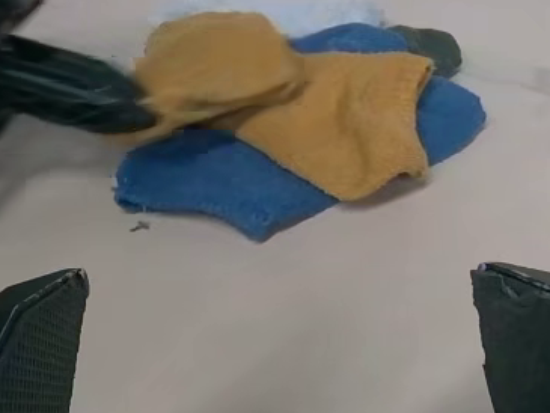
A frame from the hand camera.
Does pixel (x=101, y=82) lie beyond 42 centimetres of the camera?
No.
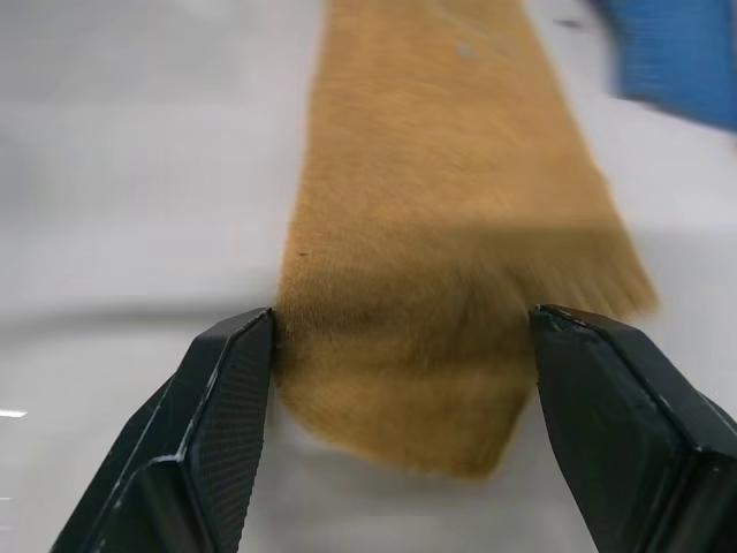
Does pixel (x=424, y=152) lie beyond 30 centimetres of the camera?
No.
